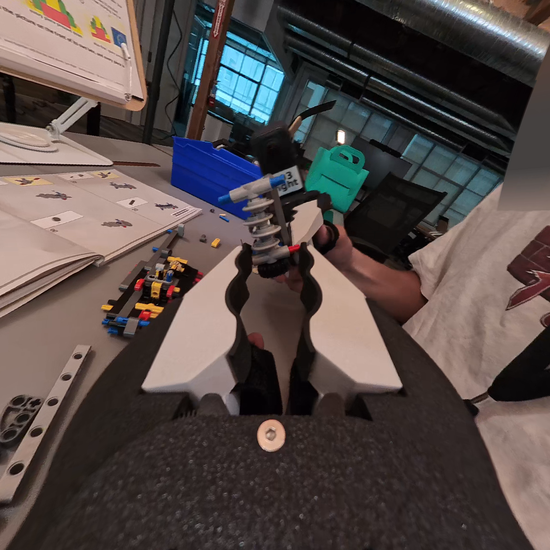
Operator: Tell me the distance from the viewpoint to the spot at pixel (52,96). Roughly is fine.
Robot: 2.74 metres
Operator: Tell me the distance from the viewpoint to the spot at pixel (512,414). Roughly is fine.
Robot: 0.18 metres
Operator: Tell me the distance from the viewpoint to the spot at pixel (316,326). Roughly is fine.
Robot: 0.08 metres
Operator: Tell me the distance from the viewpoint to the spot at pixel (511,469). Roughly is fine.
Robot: 0.17 metres
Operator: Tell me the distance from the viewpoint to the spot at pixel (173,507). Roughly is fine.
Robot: 0.04 metres
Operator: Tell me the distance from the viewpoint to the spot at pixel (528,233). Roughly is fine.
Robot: 0.24 metres
